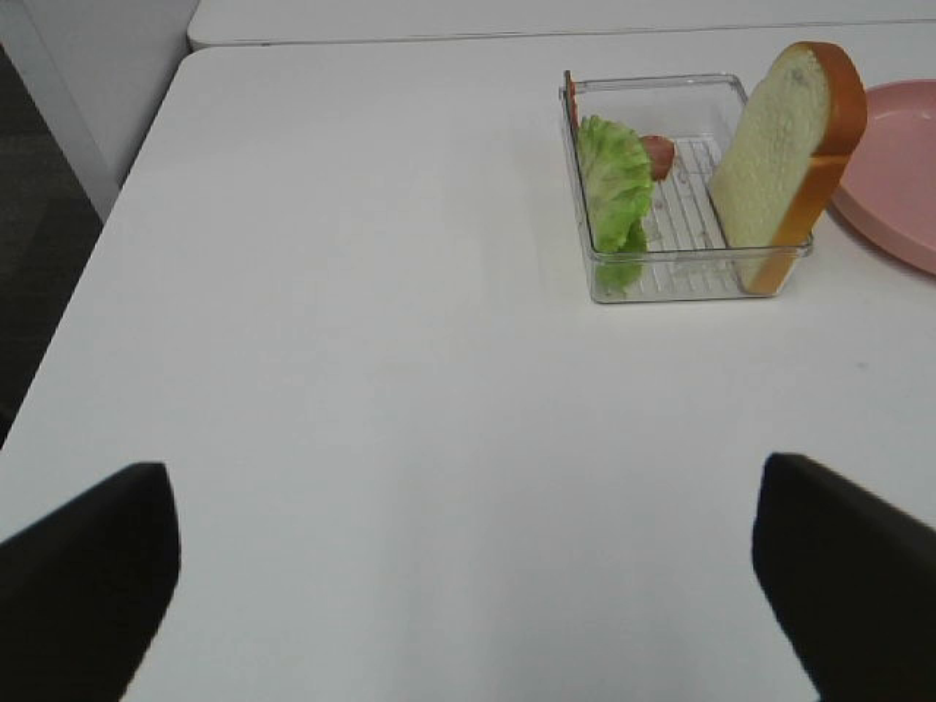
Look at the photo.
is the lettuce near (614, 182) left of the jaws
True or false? False.
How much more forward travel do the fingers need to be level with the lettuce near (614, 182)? 35.0 centimetres.
